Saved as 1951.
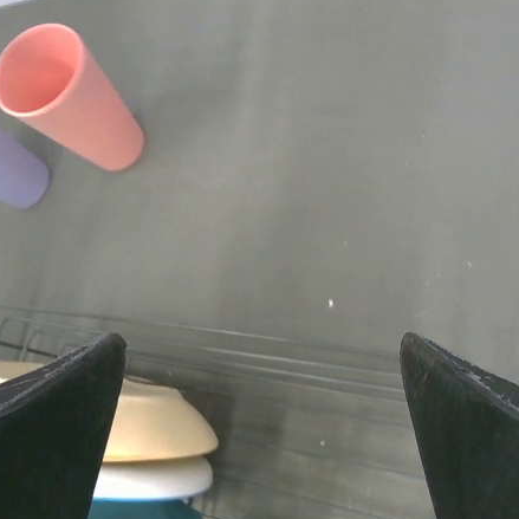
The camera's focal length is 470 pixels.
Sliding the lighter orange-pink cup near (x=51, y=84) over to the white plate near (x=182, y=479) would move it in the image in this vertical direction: down.
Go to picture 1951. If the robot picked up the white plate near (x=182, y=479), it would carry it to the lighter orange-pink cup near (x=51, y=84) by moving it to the left in the frame.
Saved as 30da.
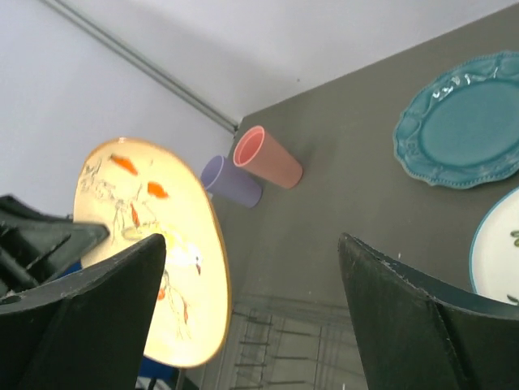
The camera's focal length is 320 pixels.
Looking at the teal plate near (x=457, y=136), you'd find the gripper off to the left in this shot.
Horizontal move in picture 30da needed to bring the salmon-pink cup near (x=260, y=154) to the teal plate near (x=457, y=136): right.
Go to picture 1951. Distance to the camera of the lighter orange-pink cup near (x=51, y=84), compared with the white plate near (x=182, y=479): farther.
